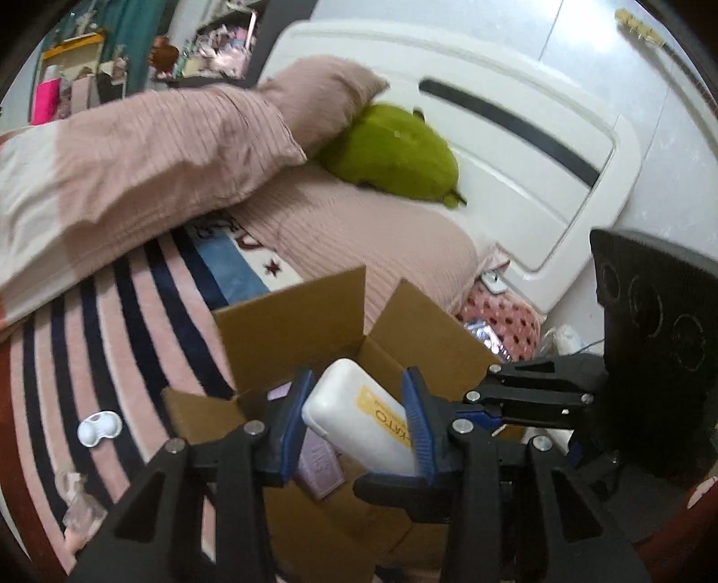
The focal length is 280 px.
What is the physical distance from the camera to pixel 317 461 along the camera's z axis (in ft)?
0.722

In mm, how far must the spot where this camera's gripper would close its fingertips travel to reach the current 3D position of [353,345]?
131

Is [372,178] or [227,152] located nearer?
[227,152]

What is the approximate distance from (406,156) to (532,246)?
1.195ft

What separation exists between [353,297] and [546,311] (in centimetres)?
59.2

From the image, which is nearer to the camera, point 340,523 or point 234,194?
point 340,523

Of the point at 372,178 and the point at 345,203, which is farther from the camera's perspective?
the point at 372,178

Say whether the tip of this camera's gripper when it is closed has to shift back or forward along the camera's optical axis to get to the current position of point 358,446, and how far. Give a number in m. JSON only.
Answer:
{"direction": "back", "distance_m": 0.038}

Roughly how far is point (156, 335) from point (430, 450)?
0.362m

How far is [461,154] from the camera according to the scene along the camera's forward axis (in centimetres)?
59.5

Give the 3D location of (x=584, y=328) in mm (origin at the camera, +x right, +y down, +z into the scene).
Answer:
(640, 70, 582)

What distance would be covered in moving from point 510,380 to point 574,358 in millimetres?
47

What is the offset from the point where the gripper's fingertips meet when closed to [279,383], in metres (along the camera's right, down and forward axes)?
(-0.062, 0.029, 0.078)

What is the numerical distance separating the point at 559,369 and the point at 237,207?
56.3cm

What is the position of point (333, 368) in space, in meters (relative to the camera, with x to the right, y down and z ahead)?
(-0.010, 0.026, 0.109)

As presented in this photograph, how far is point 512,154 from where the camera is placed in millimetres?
515

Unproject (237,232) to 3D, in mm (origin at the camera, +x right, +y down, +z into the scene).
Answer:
(-232, -136, 484)

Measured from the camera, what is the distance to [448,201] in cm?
57.8

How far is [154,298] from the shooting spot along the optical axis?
1.073ft

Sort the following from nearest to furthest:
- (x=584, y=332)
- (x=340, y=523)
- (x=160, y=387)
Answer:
1. (x=340, y=523)
2. (x=160, y=387)
3. (x=584, y=332)

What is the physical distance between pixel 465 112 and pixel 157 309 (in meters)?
0.786

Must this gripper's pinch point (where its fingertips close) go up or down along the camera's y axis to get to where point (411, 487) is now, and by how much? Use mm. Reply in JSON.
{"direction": "down", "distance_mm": 31}

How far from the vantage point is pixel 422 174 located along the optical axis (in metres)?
0.532

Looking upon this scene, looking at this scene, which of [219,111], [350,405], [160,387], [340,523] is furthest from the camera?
[219,111]

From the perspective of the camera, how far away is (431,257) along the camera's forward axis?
0.433 m

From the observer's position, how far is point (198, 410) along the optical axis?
0.127 meters

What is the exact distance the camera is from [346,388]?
0.329ft
